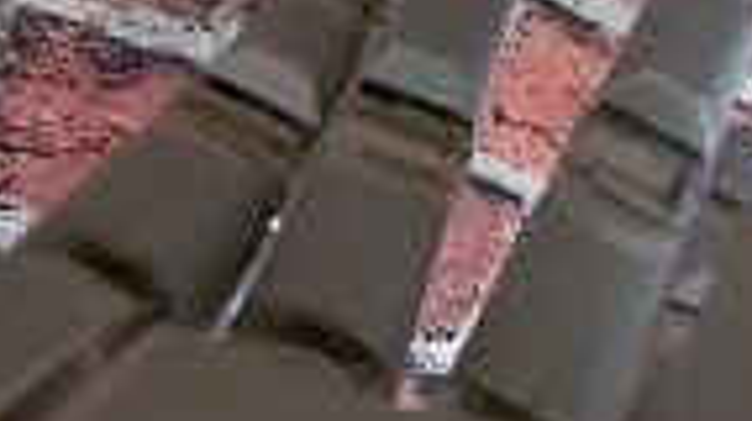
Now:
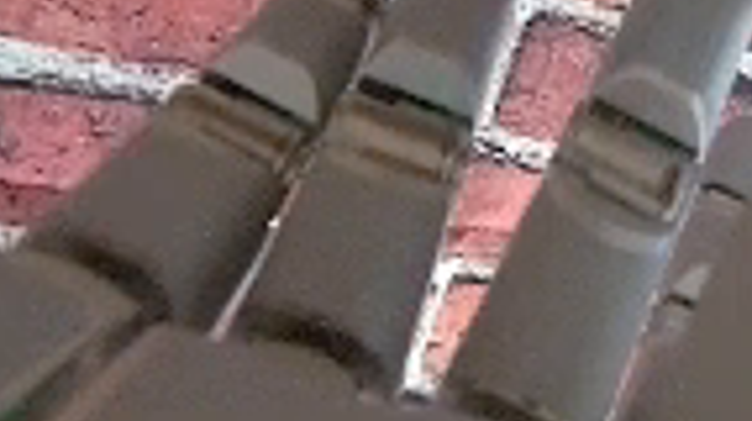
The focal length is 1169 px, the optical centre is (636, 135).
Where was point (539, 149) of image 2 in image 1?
hidden
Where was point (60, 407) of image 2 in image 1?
on the gripper
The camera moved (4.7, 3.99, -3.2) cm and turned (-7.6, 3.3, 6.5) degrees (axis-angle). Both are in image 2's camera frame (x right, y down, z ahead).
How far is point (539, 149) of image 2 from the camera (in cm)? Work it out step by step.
Match in image 1: hidden, so can't triangulate
Depth by eye ≈ 58.8 cm
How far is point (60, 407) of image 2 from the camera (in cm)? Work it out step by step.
Match in image 1: it moves with the camera, so can't triangulate
Depth by eye ≈ 6.8 cm
